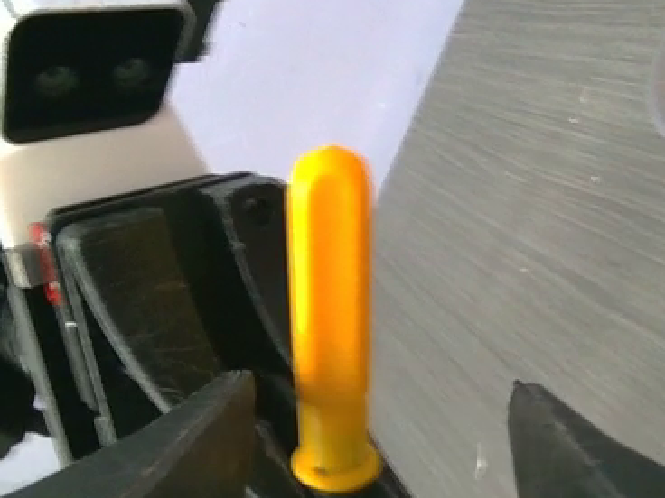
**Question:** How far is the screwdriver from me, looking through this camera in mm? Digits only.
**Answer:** 128

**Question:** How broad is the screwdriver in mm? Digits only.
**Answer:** 15

